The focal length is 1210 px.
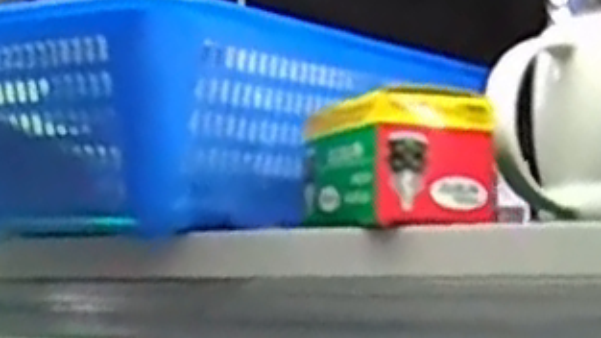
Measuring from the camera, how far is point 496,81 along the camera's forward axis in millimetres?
501

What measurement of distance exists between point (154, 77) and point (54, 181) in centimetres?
7.2

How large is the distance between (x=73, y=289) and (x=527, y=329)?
23.3 centimetres

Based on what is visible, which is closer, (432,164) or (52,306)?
(432,164)

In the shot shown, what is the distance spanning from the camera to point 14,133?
542mm

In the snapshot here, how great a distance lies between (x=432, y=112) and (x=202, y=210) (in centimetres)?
11.6

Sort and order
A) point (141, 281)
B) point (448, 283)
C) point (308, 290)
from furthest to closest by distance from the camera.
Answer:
point (141, 281), point (308, 290), point (448, 283)

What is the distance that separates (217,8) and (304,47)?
4.9cm

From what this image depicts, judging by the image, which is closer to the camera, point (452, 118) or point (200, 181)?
point (452, 118)

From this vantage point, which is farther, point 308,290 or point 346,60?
point 346,60

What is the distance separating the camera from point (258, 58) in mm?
526

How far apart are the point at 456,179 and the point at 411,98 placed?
3.6cm

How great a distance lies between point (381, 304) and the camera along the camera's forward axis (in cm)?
46.9

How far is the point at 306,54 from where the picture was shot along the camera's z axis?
0.541 metres

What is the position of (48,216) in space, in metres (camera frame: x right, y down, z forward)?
(-0.112, 0.021, 0.555)

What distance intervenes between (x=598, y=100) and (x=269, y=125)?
14.4 cm

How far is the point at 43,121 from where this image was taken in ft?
1.758

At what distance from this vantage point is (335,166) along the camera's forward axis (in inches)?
19.34

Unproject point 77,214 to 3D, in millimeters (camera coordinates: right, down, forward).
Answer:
(-98, 20, 545)

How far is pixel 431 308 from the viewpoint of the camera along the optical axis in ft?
1.481

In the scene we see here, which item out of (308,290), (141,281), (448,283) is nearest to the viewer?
(448,283)

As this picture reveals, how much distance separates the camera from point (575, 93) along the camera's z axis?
1.692ft

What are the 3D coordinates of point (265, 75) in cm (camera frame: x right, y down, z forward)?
(-1.5, -4.1, 53.1)
